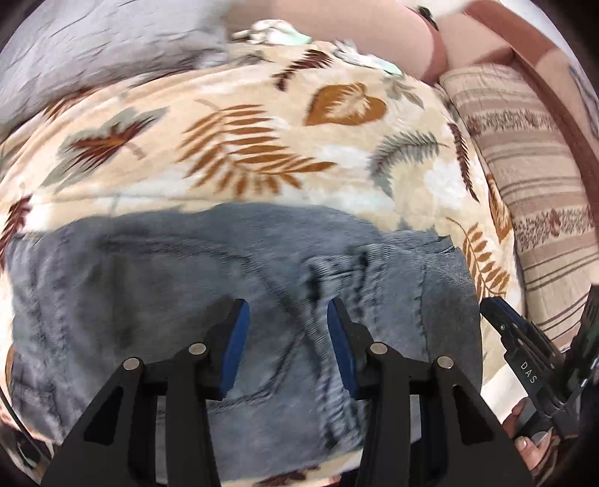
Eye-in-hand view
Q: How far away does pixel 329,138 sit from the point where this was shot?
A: Depth: 251 mm.
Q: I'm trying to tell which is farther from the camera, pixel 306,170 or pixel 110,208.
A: I'd go with pixel 306,170.
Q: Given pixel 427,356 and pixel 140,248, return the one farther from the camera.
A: I think pixel 427,356.
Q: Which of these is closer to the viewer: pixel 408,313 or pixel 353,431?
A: It's pixel 353,431.
